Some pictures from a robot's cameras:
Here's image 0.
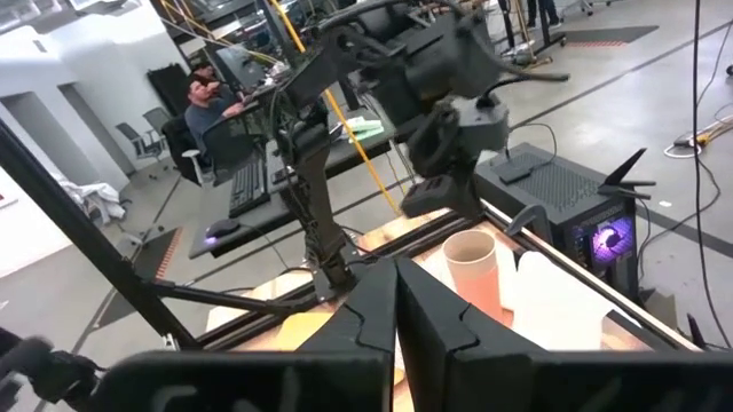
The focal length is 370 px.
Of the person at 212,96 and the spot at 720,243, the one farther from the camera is the person at 212,96.
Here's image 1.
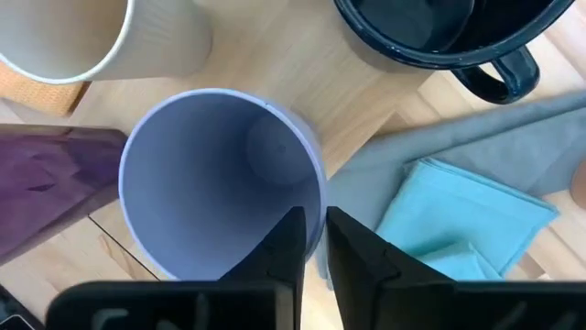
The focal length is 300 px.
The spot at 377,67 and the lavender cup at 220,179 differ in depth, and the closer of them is the lavender cup at 220,179.
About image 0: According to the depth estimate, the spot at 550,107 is 3.34 metres from the camera.
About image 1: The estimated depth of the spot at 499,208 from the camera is 0.24 metres.
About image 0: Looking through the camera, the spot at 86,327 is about 3.05 metres away.
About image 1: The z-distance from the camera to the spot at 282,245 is 0.07 metres.
